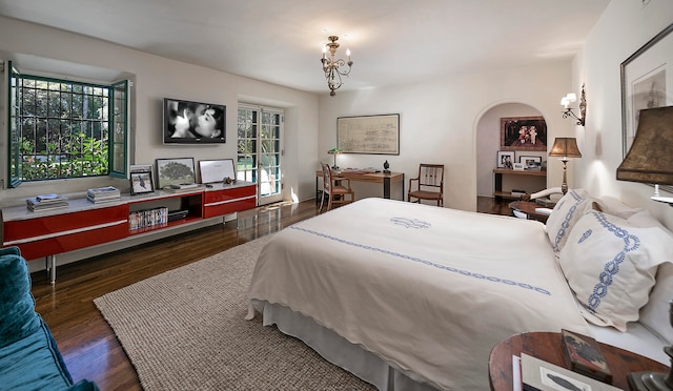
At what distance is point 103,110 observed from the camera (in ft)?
12.6

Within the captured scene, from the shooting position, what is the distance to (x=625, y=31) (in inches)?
86.0

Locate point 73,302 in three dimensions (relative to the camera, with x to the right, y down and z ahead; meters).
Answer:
(-2.18, 0.88, 2.48)

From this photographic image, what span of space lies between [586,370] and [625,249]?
0.70 meters

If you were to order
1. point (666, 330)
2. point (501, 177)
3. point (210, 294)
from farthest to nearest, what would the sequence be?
point (501, 177) > point (210, 294) > point (666, 330)

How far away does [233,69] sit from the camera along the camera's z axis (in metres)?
4.63

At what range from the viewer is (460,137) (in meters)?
5.19

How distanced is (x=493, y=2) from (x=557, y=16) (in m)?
0.80

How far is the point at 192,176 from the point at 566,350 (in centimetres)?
455

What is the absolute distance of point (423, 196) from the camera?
516cm

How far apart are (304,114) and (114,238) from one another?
171 inches

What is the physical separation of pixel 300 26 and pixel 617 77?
2735 millimetres

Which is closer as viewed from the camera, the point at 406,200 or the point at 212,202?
the point at 212,202

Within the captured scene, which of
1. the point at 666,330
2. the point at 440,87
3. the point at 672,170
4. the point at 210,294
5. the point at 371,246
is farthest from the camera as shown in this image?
the point at 440,87

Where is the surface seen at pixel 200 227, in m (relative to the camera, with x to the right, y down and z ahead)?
(-2.08, 0.49, 4.57)

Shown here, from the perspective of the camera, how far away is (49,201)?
9.24 ft

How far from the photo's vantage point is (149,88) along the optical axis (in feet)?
12.7

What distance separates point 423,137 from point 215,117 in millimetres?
3624

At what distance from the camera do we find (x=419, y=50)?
377 cm

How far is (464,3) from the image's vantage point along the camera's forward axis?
8.34ft

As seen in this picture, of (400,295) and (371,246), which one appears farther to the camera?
(371,246)

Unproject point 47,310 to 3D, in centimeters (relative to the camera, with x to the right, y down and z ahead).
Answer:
(-226, 90, 235)

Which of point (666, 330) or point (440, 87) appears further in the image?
point (440, 87)
